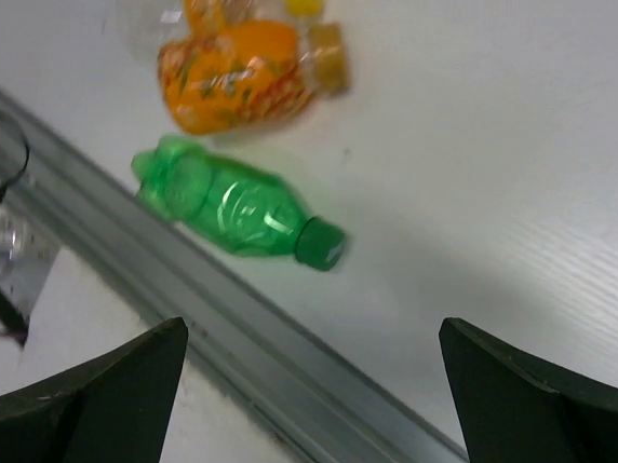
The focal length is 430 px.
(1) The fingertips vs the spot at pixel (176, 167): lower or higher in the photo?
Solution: lower
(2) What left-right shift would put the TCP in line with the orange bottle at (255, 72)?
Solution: left: 0.034 metres
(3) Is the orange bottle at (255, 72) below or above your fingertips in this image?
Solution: above
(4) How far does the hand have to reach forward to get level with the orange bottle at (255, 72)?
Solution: 0.171 metres
